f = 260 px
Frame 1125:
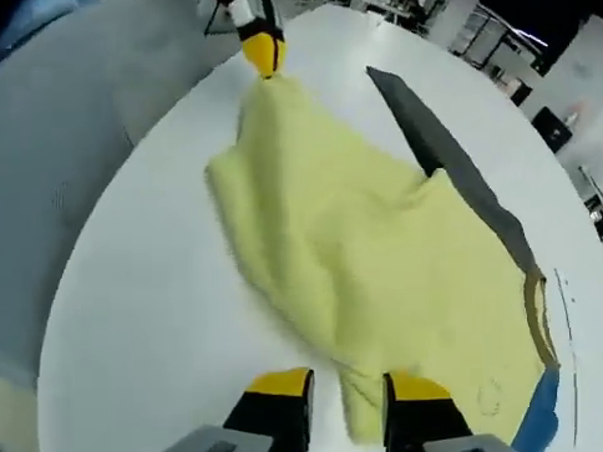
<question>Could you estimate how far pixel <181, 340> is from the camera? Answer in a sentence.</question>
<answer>Its depth is about 13.2 cm.</answer>
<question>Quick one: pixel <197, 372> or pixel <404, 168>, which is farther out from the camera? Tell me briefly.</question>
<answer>Farther: pixel <404, 168></answer>
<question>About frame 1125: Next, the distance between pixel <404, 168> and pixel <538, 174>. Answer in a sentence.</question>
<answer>It's about 53.1 cm.</answer>
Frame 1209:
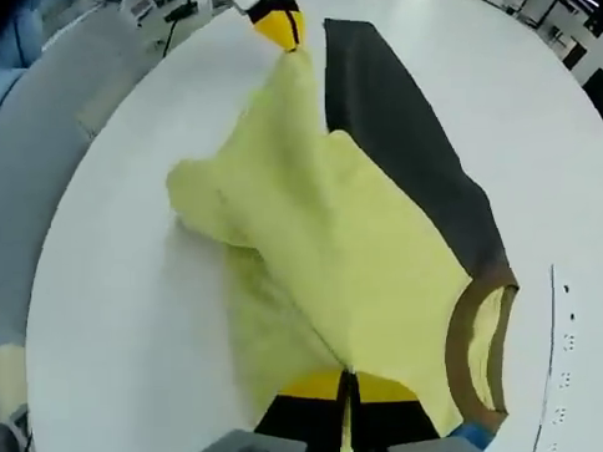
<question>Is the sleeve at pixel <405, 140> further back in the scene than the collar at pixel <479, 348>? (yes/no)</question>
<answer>Yes</answer>
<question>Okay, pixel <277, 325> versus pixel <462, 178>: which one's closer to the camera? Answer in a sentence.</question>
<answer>Pixel <277, 325> is the nearer one.</answer>
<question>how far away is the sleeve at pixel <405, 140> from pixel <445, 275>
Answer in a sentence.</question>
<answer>I get 13.6 cm.</answer>
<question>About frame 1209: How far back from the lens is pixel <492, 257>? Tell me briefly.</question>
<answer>18.2 cm, roughly.</answer>
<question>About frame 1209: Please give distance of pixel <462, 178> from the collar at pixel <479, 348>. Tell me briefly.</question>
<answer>Around 15.6 cm, point to point.</answer>
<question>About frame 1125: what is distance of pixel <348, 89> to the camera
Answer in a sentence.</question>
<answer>I'd estimate 35.9 cm.</answer>
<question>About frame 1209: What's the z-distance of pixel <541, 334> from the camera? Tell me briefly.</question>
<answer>About 15.6 cm from the camera.</answer>
